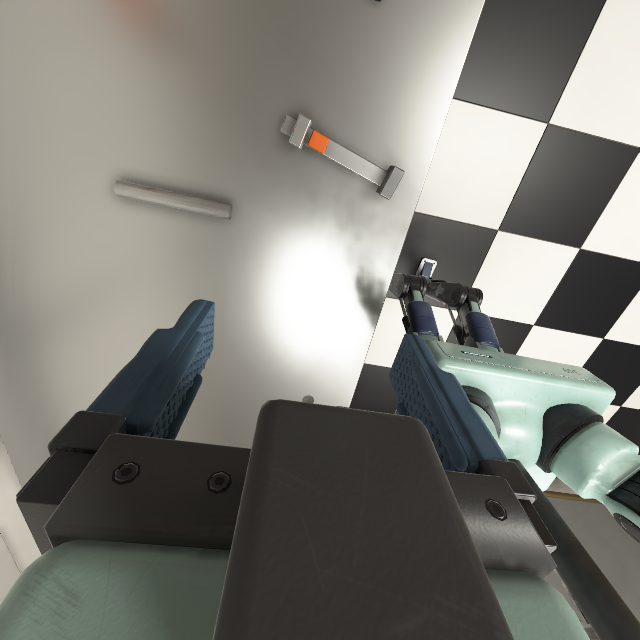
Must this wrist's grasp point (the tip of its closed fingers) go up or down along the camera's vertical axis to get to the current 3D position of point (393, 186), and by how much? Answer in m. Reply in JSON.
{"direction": "up", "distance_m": 0.173}

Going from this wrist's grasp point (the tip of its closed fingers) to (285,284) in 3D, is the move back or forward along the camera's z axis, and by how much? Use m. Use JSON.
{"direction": "forward", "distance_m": 0.299}

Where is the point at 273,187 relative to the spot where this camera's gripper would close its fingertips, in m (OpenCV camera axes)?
(-0.054, -0.182, 0.237)

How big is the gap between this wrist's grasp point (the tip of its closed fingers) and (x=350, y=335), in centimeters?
34.6

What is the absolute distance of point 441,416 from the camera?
0.108 m

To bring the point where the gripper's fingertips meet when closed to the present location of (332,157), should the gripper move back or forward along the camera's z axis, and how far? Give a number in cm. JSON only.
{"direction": "forward", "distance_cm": 21.4}

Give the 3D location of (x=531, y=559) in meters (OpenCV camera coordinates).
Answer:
(0.042, 0.048, 0.061)

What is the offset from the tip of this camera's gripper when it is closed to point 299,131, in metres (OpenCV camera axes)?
(-0.017, -0.224, 0.187)

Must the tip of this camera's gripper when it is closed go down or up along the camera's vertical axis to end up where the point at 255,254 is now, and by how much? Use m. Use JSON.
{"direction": "up", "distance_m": 0.104}

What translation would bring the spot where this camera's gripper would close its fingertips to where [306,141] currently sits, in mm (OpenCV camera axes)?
(-10, -224, 206)

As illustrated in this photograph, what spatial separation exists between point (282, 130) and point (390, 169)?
136 millimetres

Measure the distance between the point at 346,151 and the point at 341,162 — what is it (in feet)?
0.043

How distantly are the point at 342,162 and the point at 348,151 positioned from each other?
0.045 ft

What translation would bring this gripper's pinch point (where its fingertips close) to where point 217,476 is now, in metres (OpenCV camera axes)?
(-0.015, 0.021, -0.096)

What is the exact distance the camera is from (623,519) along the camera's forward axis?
1.622 ft

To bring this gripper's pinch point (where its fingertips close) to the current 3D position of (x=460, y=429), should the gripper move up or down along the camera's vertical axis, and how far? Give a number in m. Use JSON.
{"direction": "down", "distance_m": 0.026}

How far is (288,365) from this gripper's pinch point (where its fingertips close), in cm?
37.8

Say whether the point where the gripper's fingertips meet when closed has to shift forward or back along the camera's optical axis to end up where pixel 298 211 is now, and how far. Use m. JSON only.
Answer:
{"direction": "forward", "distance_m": 0.251}

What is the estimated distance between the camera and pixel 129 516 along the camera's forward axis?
0.053m

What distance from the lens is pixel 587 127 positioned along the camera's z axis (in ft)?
3.769
